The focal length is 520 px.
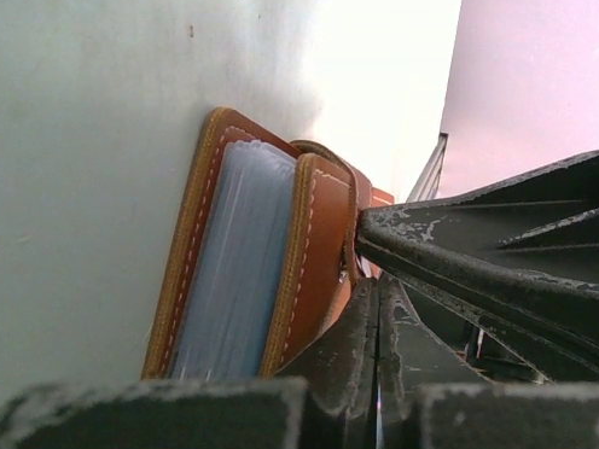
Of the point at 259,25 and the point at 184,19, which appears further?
the point at 259,25

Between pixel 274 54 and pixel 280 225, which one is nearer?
pixel 280 225

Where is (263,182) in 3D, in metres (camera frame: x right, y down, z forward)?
(-0.007, -0.009, 0.111)

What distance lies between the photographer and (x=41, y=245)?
81 millimetres

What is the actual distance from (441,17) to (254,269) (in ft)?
1.231

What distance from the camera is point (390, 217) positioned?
143mm

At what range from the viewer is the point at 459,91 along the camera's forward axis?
62.3 cm

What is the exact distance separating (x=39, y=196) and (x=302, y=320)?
2.17 inches

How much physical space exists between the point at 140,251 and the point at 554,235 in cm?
9.9

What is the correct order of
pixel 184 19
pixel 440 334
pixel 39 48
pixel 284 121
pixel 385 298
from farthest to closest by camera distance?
pixel 440 334
pixel 284 121
pixel 385 298
pixel 184 19
pixel 39 48

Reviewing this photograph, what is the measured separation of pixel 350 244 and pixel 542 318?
0.172 feet

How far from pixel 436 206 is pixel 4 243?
105 mm

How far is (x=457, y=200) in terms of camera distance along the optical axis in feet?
0.478

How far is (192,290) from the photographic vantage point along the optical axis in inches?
4.49

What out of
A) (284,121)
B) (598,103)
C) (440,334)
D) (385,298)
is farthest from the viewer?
(598,103)

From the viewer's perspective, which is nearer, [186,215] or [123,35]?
[123,35]

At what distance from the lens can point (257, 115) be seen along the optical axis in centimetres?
13.7

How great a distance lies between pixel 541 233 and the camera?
0.127 meters

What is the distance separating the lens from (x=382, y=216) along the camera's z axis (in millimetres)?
144

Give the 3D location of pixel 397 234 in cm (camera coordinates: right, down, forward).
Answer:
(2.6, 0.3, 13.6)

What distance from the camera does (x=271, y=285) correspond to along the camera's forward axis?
0.110m

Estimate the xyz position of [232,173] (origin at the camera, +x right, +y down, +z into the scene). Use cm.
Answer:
(-1.4, -1.1, 11.3)
